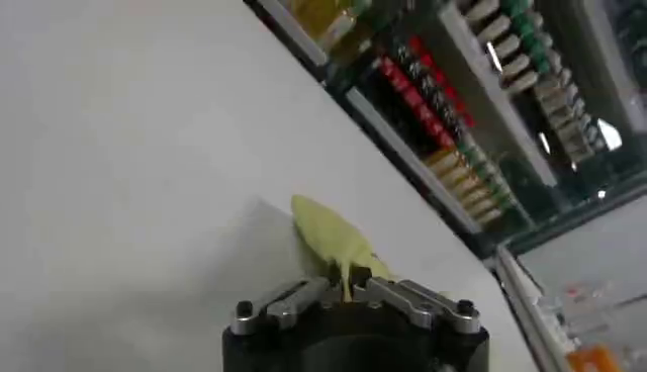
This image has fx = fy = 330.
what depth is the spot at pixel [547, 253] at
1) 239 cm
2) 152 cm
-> 1
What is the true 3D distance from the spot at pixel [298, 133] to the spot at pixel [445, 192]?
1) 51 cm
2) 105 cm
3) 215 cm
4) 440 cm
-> 2
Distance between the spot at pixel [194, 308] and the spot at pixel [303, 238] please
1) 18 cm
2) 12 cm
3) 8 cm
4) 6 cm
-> 2
